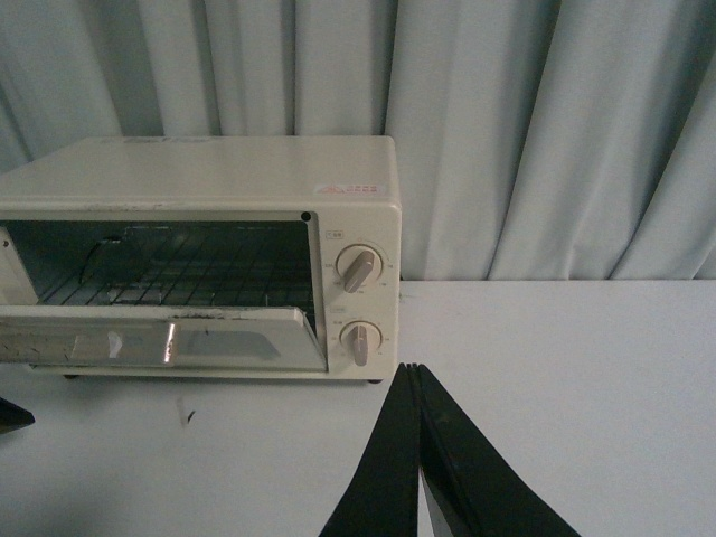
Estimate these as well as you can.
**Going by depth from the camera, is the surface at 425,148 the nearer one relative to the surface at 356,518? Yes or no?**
no

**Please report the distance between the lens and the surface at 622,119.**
48.3 centimetres

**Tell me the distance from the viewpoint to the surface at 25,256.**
36.6 centimetres

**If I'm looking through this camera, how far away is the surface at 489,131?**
50.4 centimetres

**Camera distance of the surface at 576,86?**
45.7 centimetres

